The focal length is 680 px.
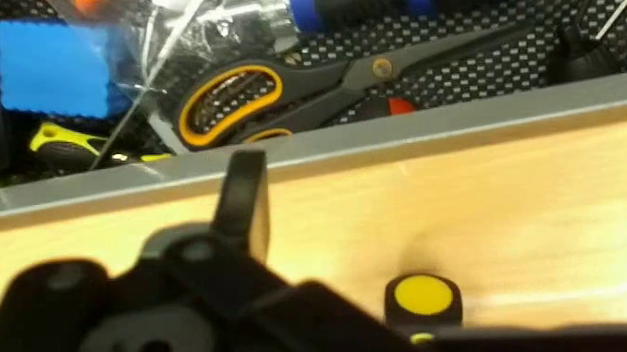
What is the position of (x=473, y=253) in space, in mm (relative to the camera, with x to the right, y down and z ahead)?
(66, 32, 279)

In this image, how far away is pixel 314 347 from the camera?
0.08m

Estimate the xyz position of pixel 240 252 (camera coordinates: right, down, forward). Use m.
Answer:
(-0.012, 0.013, 0.116)

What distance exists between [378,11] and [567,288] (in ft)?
0.52

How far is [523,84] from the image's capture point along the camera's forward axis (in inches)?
14.51

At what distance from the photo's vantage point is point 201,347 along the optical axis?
119 millimetres

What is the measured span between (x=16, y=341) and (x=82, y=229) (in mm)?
199

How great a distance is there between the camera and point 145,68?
1.200 feet

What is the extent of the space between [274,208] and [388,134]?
0.06 meters

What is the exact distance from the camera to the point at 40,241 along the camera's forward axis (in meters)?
0.29

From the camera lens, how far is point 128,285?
0.383ft

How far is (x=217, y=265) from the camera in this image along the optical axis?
0.11 meters

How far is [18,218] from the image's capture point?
30.1 cm

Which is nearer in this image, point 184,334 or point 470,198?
point 184,334

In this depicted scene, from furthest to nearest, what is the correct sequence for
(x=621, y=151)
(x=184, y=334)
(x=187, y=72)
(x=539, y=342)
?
(x=187, y=72), (x=621, y=151), (x=184, y=334), (x=539, y=342)

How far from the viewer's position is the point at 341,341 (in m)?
0.08

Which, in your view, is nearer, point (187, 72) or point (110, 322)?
point (110, 322)

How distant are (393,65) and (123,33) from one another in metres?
0.14

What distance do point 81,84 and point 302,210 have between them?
0.472ft

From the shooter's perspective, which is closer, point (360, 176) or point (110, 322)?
point (110, 322)

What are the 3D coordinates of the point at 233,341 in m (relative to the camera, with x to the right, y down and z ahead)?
(-0.011, 0.024, 0.099)

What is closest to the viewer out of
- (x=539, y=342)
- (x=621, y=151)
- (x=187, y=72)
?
(x=539, y=342)

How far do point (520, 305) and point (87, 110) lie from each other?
9.05 inches
